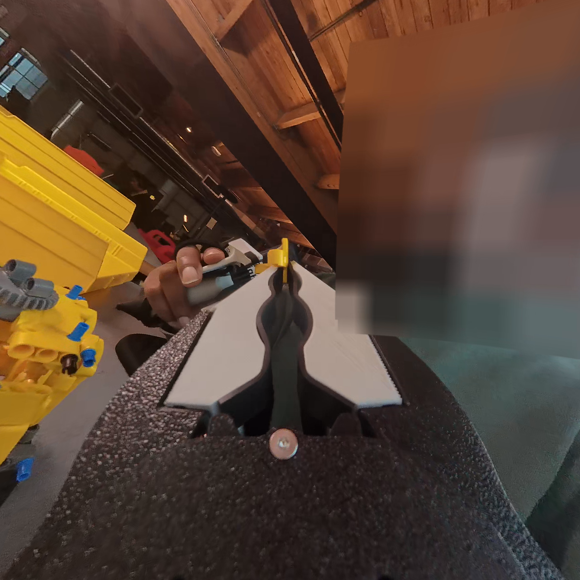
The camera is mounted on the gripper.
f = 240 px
> Which is further off, the yellow model at (43, 354) or the spot at pixel (307, 131)?
The spot at pixel (307, 131)
> Can you tell me whether the spot at pixel (505, 415) or the spot at pixel (12, 369) is closer to the camera?
The spot at pixel (12, 369)
> What distance separates the spot at pixel (497, 411) from the yellow model at (43, 354)? Answer in millimetres.
Around 314 mm
> Please report how much more distance separates the camera from the spot at pixel (94, 143) than from the spot at pixel (555, 481). Answer in millimetres.
Around 4268 mm
